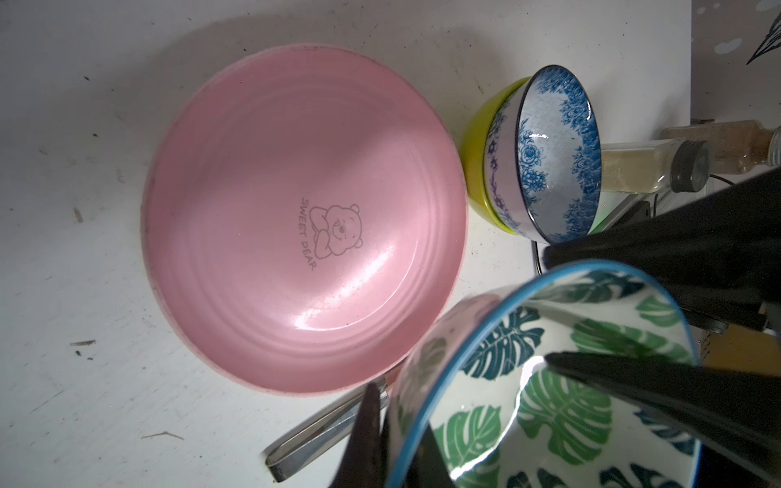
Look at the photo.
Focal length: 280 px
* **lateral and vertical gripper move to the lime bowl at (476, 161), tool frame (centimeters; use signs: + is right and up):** [6.6, 4.5]
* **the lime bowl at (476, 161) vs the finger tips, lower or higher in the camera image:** higher
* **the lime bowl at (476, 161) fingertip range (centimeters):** 15.9
